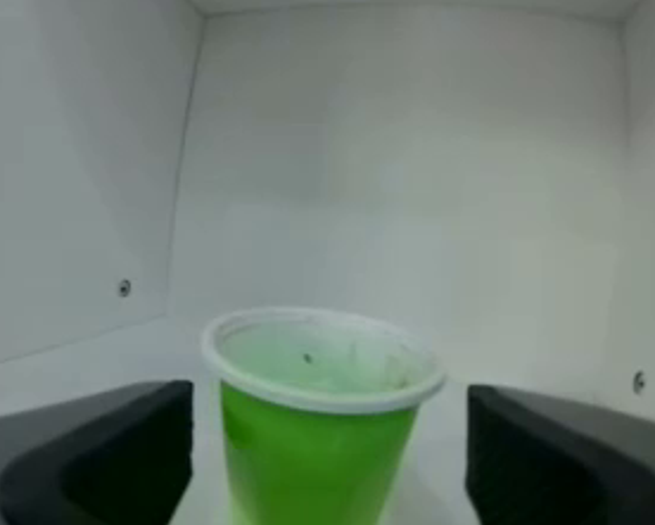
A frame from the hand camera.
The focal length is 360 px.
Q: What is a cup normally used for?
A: It is used for holding drinks.
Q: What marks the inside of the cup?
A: Small dark specks
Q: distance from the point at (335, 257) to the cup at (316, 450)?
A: Somewhere around 21.2 centimetres.
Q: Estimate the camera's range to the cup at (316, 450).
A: Roughly 8.6 centimetres.
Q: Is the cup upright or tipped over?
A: The cup is standing upright.
